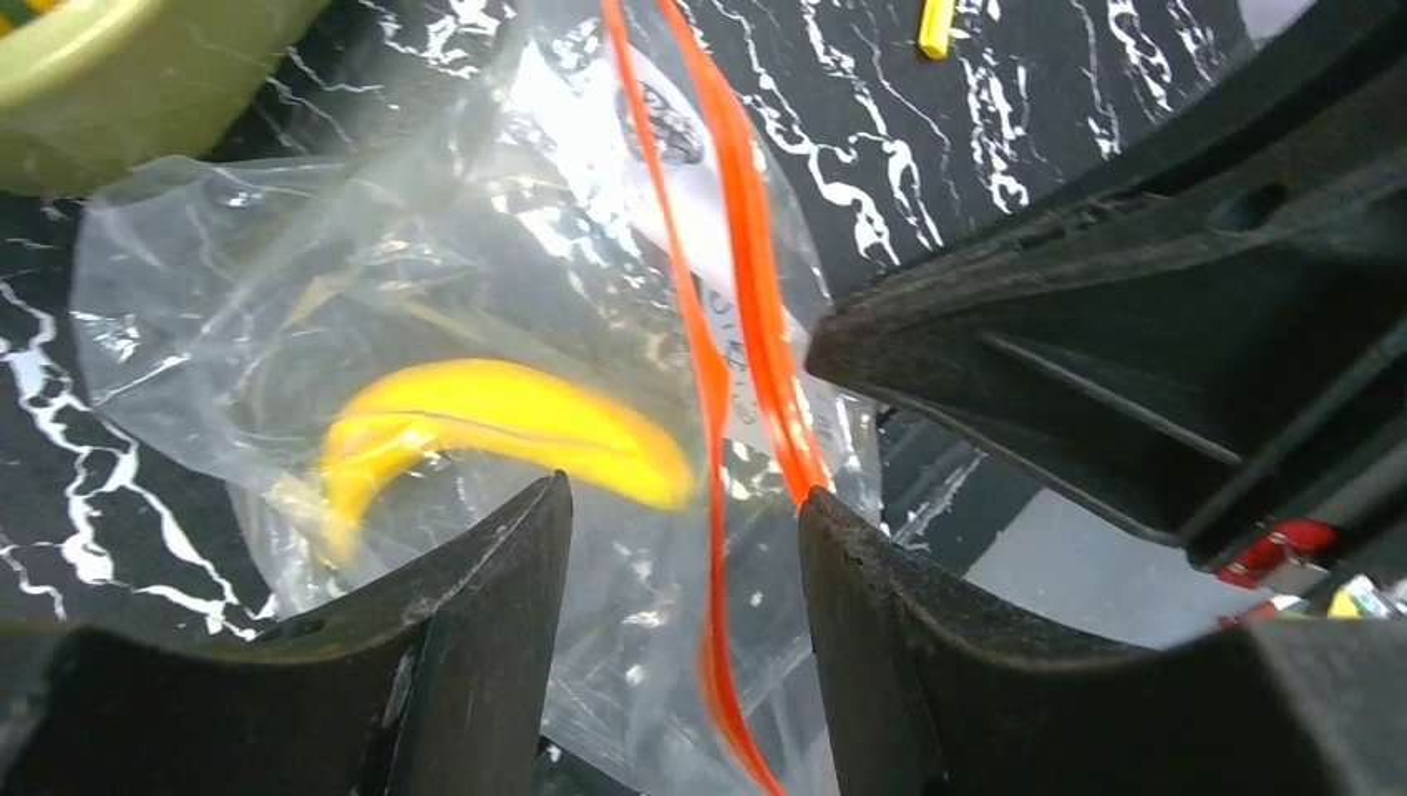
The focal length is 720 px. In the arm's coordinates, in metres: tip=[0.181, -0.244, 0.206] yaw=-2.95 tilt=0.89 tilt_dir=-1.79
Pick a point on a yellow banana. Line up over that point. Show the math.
Yellow banana: at (485, 405)
Spot straight below the gripper: (504, 417)
Offset right in the image ≈ -0.008 m
Offset up in the image ≈ 0.006 m
Image right, in the arm's axes = (cos(yaw), sin(yaw)) = (cos(-2.95), sin(-2.95)) = (-0.982, -0.190)
Image up, in the arm's axes = (-sin(yaw), cos(yaw)) = (0.190, -0.982)
Move = offset right × image right + offset up × image up = -0.008 × (-0.982, -0.190) + 0.006 × (0.190, -0.982) = (0.009, -0.004) m
Goal = tip + move = (0.181, -0.244) + (0.009, -0.004) = (0.190, -0.248) m
Length of the move = √(0.009² + (-0.004)²) = 0.010 m
Already lined up (within 0.02 m)? 0.010 < 0.02, so yes
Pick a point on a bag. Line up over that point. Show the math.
Bag: at (490, 305)
Spot straight below the gripper: (504, 417)
Offset right in the image ≈ -0.003 m
Offset up in the image ≈ 0.049 m
Image right, in the arm's axes = (cos(yaw), sin(yaw)) = (cos(-2.95), sin(-2.95)) = (-0.982, -0.190)
Image up, in the arm's axes = (-sin(yaw), cos(yaw)) = (0.190, -0.982)
Move = offset right × image right + offset up × image up = -0.003 × (-0.982, -0.190) + 0.049 × (0.190, -0.982) = (0.012, -0.048) m
Goal = tip + move = (0.181, -0.244) + (0.012, -0.048) = (0.193, -0.292) m
Length of the move = √(0.012² + (-0.048)²) = 0.049 m
Already lined up (within 0.02 m)? 0.049 ≥ 0.02, so no
